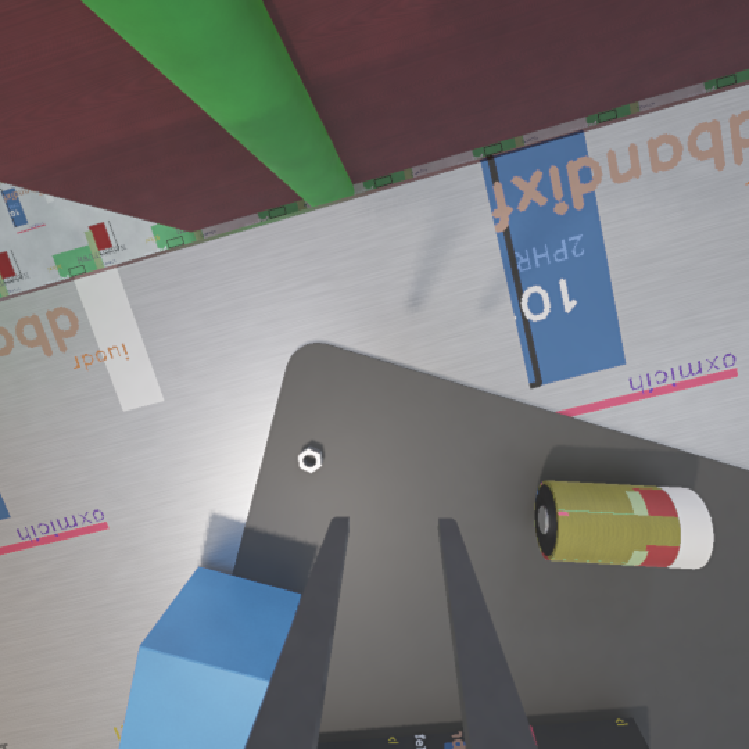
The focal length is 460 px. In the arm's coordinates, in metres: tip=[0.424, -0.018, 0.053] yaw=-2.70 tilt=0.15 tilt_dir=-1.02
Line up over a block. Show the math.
Block: at (207, 665)
Going straight down, the gripper lands at: (397, 428)
Gap right in the image ≈ -0.072 m
Gap up in the image ≈ -0.079 m
Image right, in the arm's axes = (cos(yaw), sin(yaw)) = (cos(-2.70), sin(-2.70)) = (-0.904, -0.427)
Image up, in the arm's axes = (-sin(yaw), cos(yaw)) = (0.427, -0.904)
Move = gap right * image right + gap up * image up = -0.072 * (-0.904, -0.427) + (-0.079) * (0.427, -0.904) = (0.031, 0.102) m
Target = tip + move = (0.424, -0.018) + (0.031, 0.102) = (0.455, 0.084) m
Distance to move = sqrt(0.031^2 + 0.102^2) = 0.107 m
Lined up before the move (within 0.02 m)? 0.107 >= 0.02, so no
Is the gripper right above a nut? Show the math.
Nut: at (310, 465)
Going straight down, the gripper lands at: (397, 428)
Gap right in the image ≈ -0.040 m
Gap up in the image ≈ -0.017 m
Image right, in the arm's axes = (cos(yaw), sin(yaw)) = (cos(-2.70), sin(-2.70)) = (-0.904, -0.427)
Image up, in the arm's axes = (-sin(yaw), cos(yaw)) = (0.427, -0.904)
Move = gap right * image right + gap up * image up = -0.040 * (-0.904, -0.427) + (-0.017) * (0.427, -0.904) = (0.029, 0.032) m
Target = tip + move = (0.424, -0.018) + (0.029, 0.032) = (0.453, 0.014) m
Distance to move = sqrt(0.029^2 + 0.032^2) = 0.043 m
Lined up (within 0.02 m)? 0.043 >= 0.02, so no
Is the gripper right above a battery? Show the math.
Battery: at (622, 524)
Going straight down, the gripper lands at: (397, 428)
Gap right in the image ≈ 0.091 m
Gap up in the image ≈ -0.028 m
Image right, in the arm's axes = (cos(yaw), sin(yaw)) = (cos(-2.70), sin(-2.70)) = (-0.904, -0.427)
Image up, in the arm's axes = (-sin(yaw), cos(yaw)) = (0.427, -0.904)
Move = gap right * image right + gap up * image up = 0.091 * (-0.904, -0.427) + (-0.028) * (0.427, -0.904) = (-0.094, -0.014) m
Target = tip + move = (0.424, -0.018) + (-0.094, -0.014) = (0.330, -0.032) m
Distance to move = sqrt((-0.094)^2 + (-0.014)^2) = 0.095 m
Lined up (within 0.02 m)? 0.095 >= 0.02, so no
